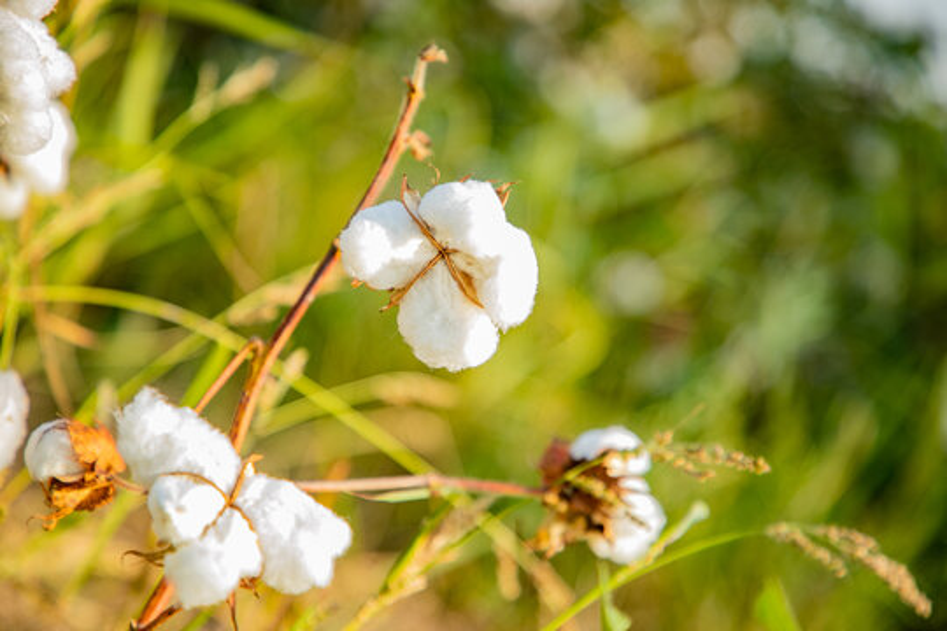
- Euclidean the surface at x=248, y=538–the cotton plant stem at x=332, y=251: 118 mm.
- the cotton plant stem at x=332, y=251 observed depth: 498 mm.
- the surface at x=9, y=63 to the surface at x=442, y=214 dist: 168 mm.
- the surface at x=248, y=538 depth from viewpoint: 445 mm.
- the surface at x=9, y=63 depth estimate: 469 mm.
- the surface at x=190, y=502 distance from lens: 433 mm.
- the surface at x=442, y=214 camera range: 467 mm.
